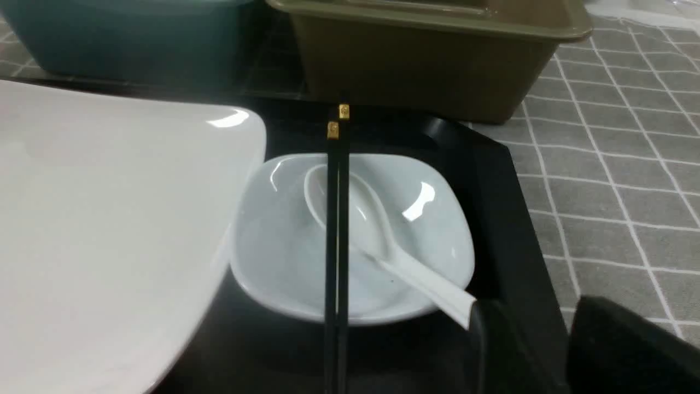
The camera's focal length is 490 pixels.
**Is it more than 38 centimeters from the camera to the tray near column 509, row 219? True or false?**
False.

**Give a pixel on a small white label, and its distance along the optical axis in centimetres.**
The camera can't see the small white label from here.

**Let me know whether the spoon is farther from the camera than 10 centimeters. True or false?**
True.

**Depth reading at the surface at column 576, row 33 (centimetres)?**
32.8 centimeters.

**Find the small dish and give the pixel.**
column 426, row 229

